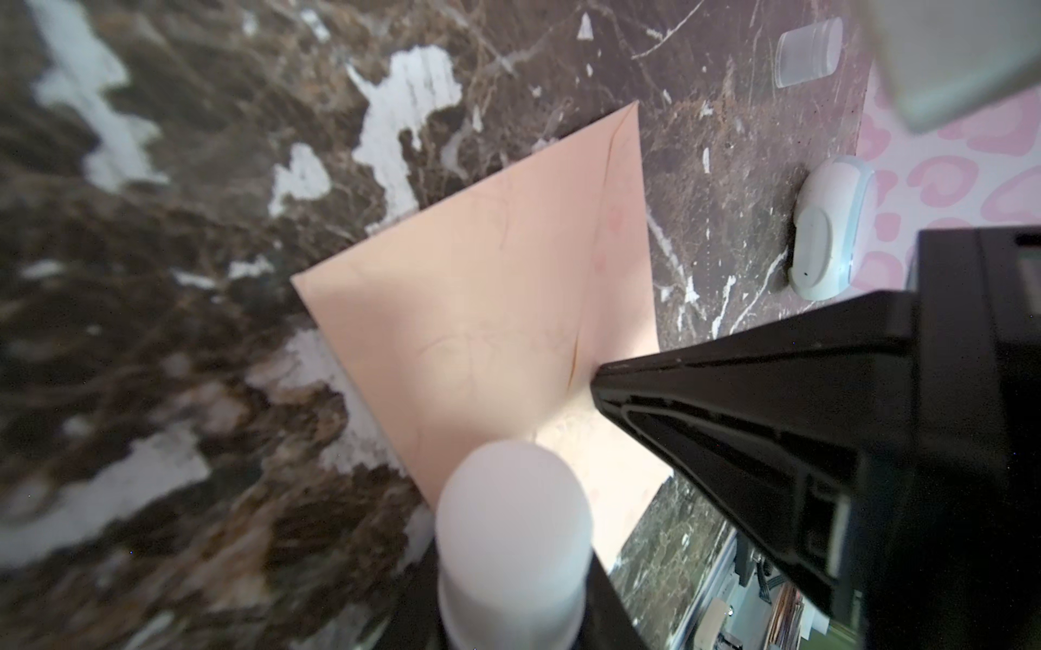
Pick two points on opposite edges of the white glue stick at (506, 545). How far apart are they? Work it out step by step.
Real span ≈ 2.4 cm
Endpoints: (437, 545), (591, 545)
Apparent span = 591 - 437 = 154 px
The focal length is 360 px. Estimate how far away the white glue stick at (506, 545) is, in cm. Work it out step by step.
Distance = focal length · real span / apparent span = 360 · 2.4 / 154 = 5.6 cm
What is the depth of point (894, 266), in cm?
51.2
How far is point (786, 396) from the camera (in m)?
0.073
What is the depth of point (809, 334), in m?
0.081
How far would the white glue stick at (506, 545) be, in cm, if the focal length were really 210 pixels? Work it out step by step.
Distance = focal length · real span / apparent span = 210 · 2.4 / 154 = 3.3 cm
